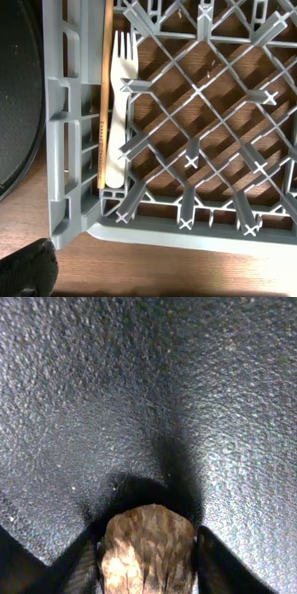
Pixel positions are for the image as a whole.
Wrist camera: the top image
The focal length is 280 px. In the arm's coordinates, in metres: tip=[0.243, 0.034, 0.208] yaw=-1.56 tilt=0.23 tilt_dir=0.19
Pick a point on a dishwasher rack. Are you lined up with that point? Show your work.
Dishwasher rack: at (77, 120)
Where the gripper would land: (194, 150)
Offset right in the picture ≈ -0.097 m
Offset up in the picture ≈ 0.033 m
Picture right, in the arm's axes = (cos(yaw), sin(yaw)) = (cos(-1.56), sin(-1.56)) = (0.011, -1.000)
Picture up, in the arm's axes = (-sin(yaw), cos(yaw)) = (1.000, 0.011)
Move = offset right * picture right + offset up * picture up = -0.097 * (0.011, -1.000) + 0.033 * (1.000, 0.011) = (0.032, 0.097) m
Goal = tip + move = (0.243, 0.034) + (0.032, 0.097) = (0.275, 0.131) m
Length of the move = sqrt(0.032^2 + 0.097^2) = 0.102 m
Lined up (within 0.02 m)? 0.102 >= 0.02, so no
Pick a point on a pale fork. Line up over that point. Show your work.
Pale fork: at (118, 102)
Where the gripper would land: (194, 150)
Offset right in the picture ≈ -0.077 m
Offset up in the picture ≈ 0.047 m
Picture right, in the arm's axes = (cos(yaw), sin(yaw)) = (cos(-1.56), sin(-1.56)) = (0.011, -1.000)
Picture up, in the arm's axes = (-sin(yaw), cos(yaw)) = (1.000, 0.011)
Move = offset right * picture right + offset up * picture up = -0.077 * (0.011, -1.000) + 0.047 * (1.000, 0.011) = (0.046, 0.078) m
Goal = tip + move = (0.243, 0.034) + (0.046, 0.078) = (0.289, 0.112) m
Length of the move = sqrt(0.046^2 + 0.078^2) = 0.091 m
Lined up before moving (within 0.02 m)? 0.091 >= 0.02, so no
